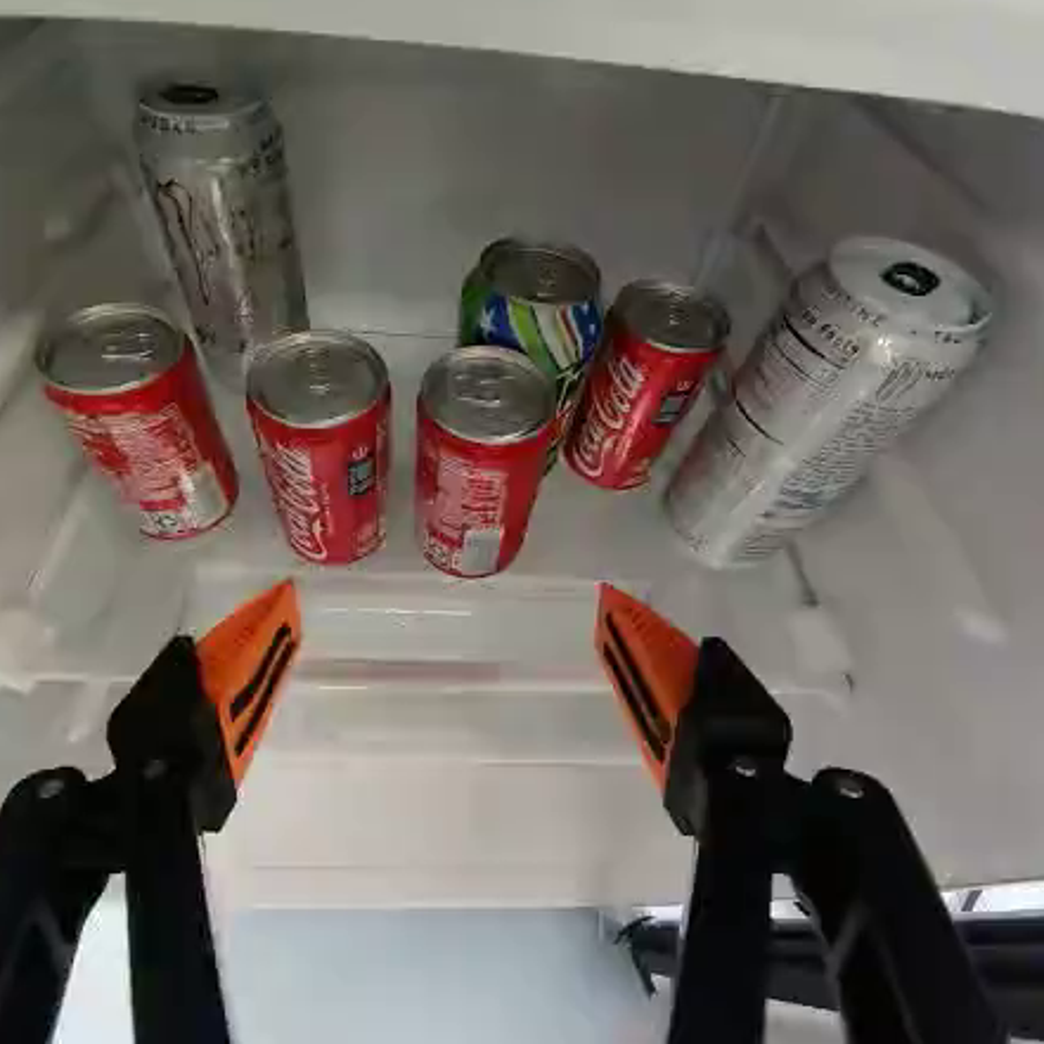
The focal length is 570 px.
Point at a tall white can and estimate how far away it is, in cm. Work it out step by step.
Pixel: (827, 406)
Endpoints: (757, 341), (874, 455)
Span in the image = √((874 - 757)² + (455 - 341)²) = 163 px
True span ≈ 6.3 cm
Depth = focal length · true span / span in the image = 570 · 6.3 / 163 = 22.0 cm
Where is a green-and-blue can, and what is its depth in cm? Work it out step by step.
Pixel: (548, 332)
Endpoints: (460, 322), (588, 366)
Span in the image = √((588 - 460)² + (366 - 322)²) = 135 px
True span ≈ 6.2 cm
Depth = focal length · true span / span in the image = 570 · 6.2 / 135 = 26.2 cm
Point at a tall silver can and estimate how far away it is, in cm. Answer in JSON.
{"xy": [228, 240], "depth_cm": 26.3}
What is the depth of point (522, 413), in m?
0.22
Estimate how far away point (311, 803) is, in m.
0.53
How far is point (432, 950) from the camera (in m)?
0.51
